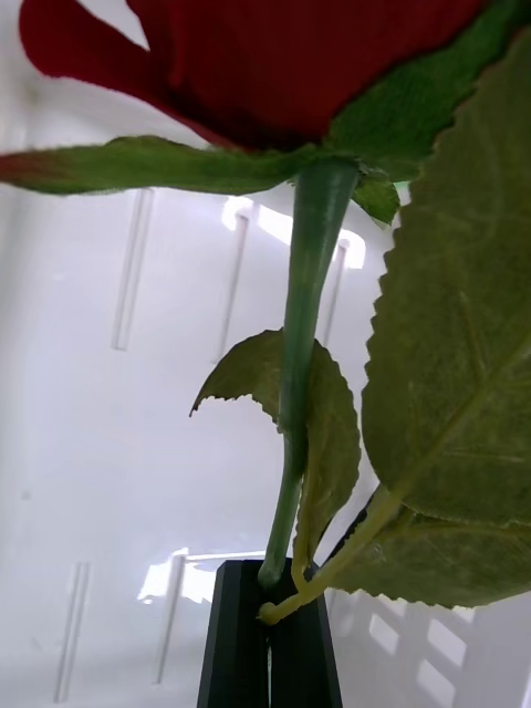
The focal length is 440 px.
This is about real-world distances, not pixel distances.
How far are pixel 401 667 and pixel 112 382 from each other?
24.8 centimetres

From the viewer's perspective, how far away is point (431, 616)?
0.254 meters

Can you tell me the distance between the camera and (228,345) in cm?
22.2

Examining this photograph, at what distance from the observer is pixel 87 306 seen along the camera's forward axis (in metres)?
0.191

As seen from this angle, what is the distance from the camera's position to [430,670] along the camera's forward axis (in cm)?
25.1

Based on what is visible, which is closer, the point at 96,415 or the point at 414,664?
the point at 96,415

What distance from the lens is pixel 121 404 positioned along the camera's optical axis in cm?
20.3

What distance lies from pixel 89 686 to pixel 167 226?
0.757 ft

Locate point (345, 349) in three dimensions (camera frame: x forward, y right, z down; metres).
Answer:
(0.256, 0.050, -0.004)

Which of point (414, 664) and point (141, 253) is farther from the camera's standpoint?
point (414, 664)

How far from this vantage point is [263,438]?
0.236 meters

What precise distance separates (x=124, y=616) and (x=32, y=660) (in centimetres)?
4.4

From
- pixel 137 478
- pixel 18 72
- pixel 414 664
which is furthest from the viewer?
pixel 414 664

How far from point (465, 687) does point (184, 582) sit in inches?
6.37

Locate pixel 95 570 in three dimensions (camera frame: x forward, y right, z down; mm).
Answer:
(210, -80, 105)

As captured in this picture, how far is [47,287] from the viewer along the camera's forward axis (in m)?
0.184

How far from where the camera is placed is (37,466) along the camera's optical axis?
19.3 cm

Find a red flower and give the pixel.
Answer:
(278,54)
